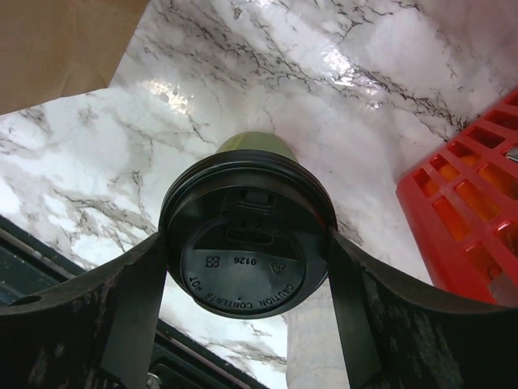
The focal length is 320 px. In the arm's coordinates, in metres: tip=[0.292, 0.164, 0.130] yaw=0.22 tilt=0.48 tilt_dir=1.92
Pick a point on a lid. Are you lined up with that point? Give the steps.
Lid: pixel (247, 216)
Going straight down, the gripper lands at: (248, 238)
Gap right in the image ~ 0.002 m
Gap up in the image ~ 0.016 m
Image right, in the arm's axes = (cos(yaw), sin(yaw)) = (cos(0.22), sin(0.22)) = (0.976, 0.218)
Image up, in the arm's axes = (-sin(yaw), cos(yaw)) = (-0.218, 0.976)
Move = gap right * image right + gap up * image up = 0.002 * (0.976, 0.218) + 0.016 * (-0.218, 0.976) = (-0.002, 0.016) m
New position = tip + move = (0.292, 0.164) + (-0.002, 0.016) = (0.290, 0.180) m
Length of the move = sqrt((-0.002)**2 + 0.016**2) = 0.016 m
Lined up (within 0.02 m)? 0.016 < 0.02, so yes
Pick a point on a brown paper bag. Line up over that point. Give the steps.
Brown paper bag: pixel (63, 46)
Going straight down, the gripper lands at: (248, 238)
Gap right in the image ~ -0.102 m
Gap up in the image ~ 0.086 m
Image right, in the arm's axes = (cos(yaw), sin(yaw)) = (cos(0.22), sin(0.22)) = (0.976, 0.218)
Image up, in the arm's axes = (-sin(yaw), cos(yaw)) = (-0.218, 0.976)
Move = gap right * image right + gap up * image up = -0.102 * (0.976, 0.218) + 0.086 * (-0.218, 0.976) = (-0.118, 0.062) m
New position = tip + move = (0.292, 0.164) + (-0.118, 0.062) = (0.174, 0.226) m
Length of the move = sqrt((-0.118)**2 + 0.062**2) = 0.133 m
Lined up before the move (within 0.02 m)? 0.133 >= 0.02, so no
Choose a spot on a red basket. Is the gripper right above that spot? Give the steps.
Red basket: pixel (459, 196)
Going straight down, the gripper lands at: (248, 238)
Gap right in the image ~ 0.113 m
Gap up in the image ~ 0.007 m
Image right, in the arm's axes = (cos(yaw), sin(yaw)) = (cos(0.22), sin(0.22)) = (0.976, 0.218)
Image up, in the arm's axes = (-sin(yaw), cos(yaw)) = (-0.218, 0.976)
Move = gap right * image right + gap up * image up = 0.113 * (0.976, 0.218) + 0.007 * (-0.218, 0.976) = (0.109, 0.031) m
New position = tip + move = (0.292, 0.164) + (0.109, 0.031) = (0.401, 0.195) m
Length of the move = sqrt(0.109**2 + 0.031**2) = 0.113 m
Lined up (within 0.02 m)? 0.113 >= 0.02, so no
